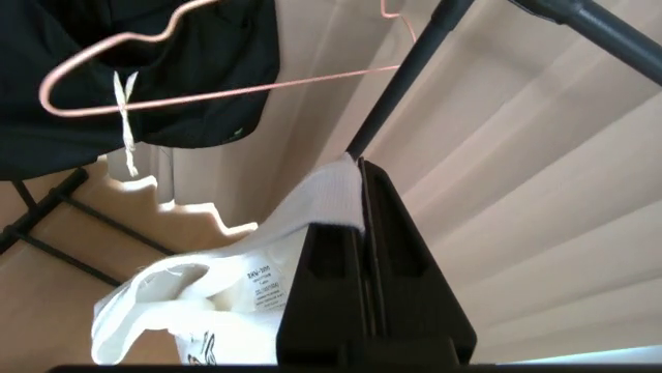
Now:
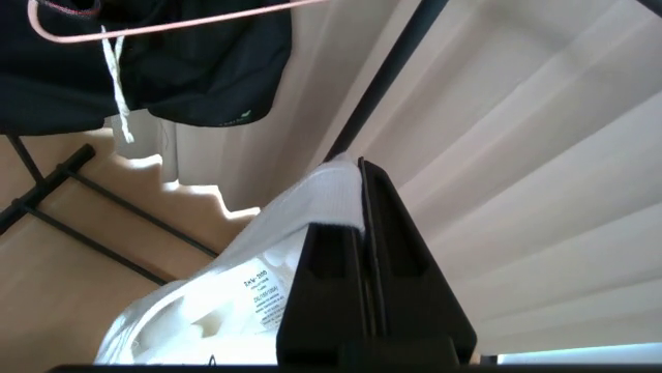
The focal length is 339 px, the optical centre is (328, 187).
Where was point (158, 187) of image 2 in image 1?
[154, 208]
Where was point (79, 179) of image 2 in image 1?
[72, 204]
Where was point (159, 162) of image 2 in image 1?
[154, 183]
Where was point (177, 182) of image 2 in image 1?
[173, 203]
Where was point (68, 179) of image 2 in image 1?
[61, 204]
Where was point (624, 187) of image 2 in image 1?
[603, 199]
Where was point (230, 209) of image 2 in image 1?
[227, 226]
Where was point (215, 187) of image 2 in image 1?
[211, 204]
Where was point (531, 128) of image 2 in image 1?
[514, 146]
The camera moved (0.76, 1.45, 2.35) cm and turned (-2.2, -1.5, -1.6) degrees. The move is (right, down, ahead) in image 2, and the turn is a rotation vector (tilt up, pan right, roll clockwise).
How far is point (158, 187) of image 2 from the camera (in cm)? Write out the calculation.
In image 1: (154, 208)
Lens distortion: small
Without the rotation = (154, 208) rotated by (2.2, 1.5, 1.6) degrees = (165, 190)
Parallax in x = 165 - 158 = 7 px, too small to triangulate
Estimated depth ≈ 130.2 cm
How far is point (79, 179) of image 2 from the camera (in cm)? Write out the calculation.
In image 1: (72, 204)
Lens distortion: small
Without the rotation = (72, 204) rotated by (2.2, 1.5, 1.6) degrees = (86, 184)
Parallax in x = 86 - 79 = 7 px, too small to triangulate
Estimated depth ≈ 120.2 cm
